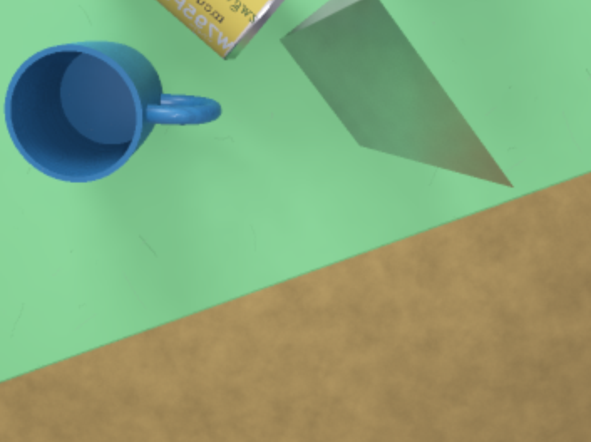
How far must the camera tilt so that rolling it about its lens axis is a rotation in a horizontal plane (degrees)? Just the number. 16
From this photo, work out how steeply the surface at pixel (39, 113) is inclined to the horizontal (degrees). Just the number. 89
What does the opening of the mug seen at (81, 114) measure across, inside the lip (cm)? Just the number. 6
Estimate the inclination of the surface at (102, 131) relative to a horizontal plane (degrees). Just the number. 0
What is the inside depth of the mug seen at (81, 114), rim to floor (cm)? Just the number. 8
